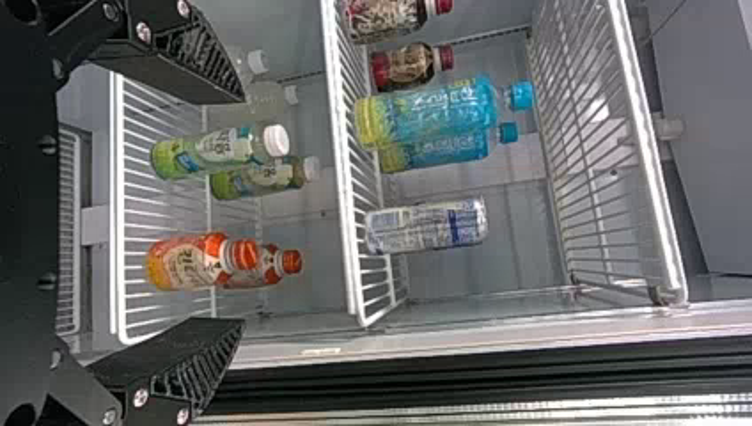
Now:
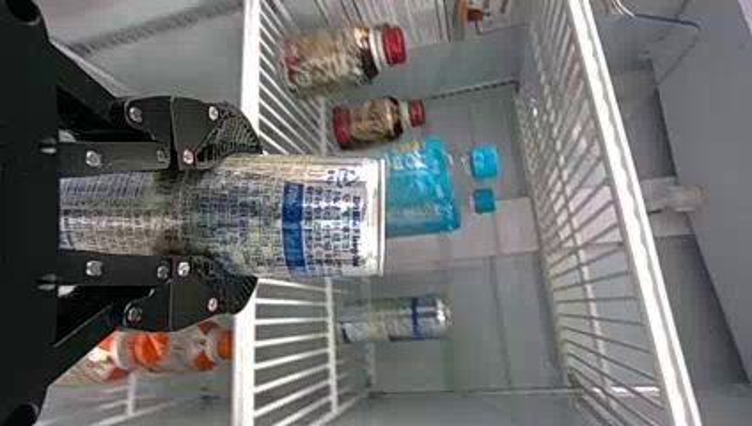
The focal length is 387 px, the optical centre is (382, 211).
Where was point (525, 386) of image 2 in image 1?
[534, 288]
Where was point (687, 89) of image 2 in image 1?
[677, 34]
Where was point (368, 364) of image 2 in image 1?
[403, 278]
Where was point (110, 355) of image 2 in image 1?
[219, 261]
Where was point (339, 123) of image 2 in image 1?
[379, 67]
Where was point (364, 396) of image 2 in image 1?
[404, 301]
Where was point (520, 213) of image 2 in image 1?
[530, 147]
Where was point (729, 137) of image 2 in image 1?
[709, 75]
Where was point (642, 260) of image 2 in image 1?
[649, 158]
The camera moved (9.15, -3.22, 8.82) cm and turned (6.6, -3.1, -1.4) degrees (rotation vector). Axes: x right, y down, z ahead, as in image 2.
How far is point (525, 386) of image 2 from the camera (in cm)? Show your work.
Match in image 1: (534, 288)
Lens distortion: small
Without the rotation = (534, 288) rotated by (-6.6, 3.1, 1.4) degrees = (561, 342)
Shift in y = 342 - 386 = -44 px
Pixels from centre = 342 - 211 = 131 px
Depth = (focal length * move down - pixels from centre * move ahead) / shift = (387 * (-3.22) - 131 * 8.82) / (-44) = (-1246.14 - 1155.42) / (-44) = -2401.56 / (-44) = 54.6 cm
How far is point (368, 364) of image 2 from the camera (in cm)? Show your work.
Match in image 1: (403, 278)
Lens distortion: small
Without the rotation = (403, 278) rotated by (-6.6, 3.1, 1.4) degrees = (423, 326)
Shift in x = 423 - 368 = 55 px
Pixels from centre = 423 - 382 = 41 px
Depth = (focal length * move right - pixels from centre * move ahead) / shift = (387 * 9.15 - 41 * 8.82) / 55 = (3541.05 - 361.62) / 55 = 3179.43 / 55 = 57.8 cm
